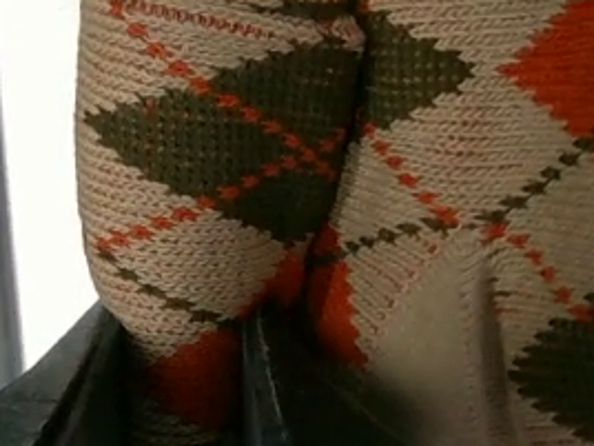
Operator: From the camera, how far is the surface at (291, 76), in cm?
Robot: The depth of the surface at (291, 76) is 10.9 centimeters.
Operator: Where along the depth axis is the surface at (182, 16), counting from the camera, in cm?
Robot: From the lens, the surface at (182, 16) is about 10.6 centimeters away.
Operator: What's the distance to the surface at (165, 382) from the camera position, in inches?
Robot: The depth of the surface at (165, 382) is 4.9 inches.
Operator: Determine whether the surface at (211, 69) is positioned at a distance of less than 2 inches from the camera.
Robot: No.
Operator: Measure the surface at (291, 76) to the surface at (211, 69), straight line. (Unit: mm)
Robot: The actual distance between the surface at (291, 76) and the surface at (211, 69) is close to 10 millimeters.
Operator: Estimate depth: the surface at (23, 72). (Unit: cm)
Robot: From the lens, the surface at (23, 72) is about 17.7 centimeters away.
